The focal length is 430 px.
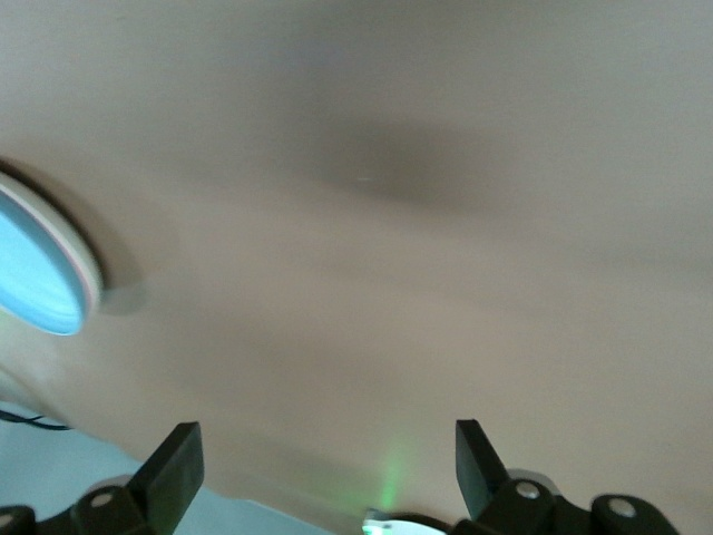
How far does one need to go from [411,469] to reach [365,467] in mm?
67

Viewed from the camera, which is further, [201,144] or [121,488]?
[201,144]

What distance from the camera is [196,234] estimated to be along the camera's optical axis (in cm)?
37.2

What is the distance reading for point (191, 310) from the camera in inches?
17.82

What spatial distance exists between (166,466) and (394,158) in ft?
0.661

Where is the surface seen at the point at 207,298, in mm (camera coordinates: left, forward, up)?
(151, 428, -29)

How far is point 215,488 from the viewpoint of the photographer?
84.6 centimetres

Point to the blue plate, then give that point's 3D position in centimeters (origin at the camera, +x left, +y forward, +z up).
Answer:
[35,273], at (33.4, 43.9, -0.5)

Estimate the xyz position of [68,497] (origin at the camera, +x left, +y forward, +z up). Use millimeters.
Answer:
(596, 875, -468)

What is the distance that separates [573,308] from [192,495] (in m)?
0.248

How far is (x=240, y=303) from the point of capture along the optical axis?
1.359ft

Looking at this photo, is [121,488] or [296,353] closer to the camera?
[121,488]

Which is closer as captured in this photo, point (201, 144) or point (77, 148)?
point (201, 144)

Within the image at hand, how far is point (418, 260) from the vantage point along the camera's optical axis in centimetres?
30.4

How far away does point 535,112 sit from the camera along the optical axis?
0.217m

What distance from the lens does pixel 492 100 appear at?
22.1 cm

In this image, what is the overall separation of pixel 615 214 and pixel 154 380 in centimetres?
60.0

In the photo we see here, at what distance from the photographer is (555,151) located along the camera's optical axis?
0.226 m
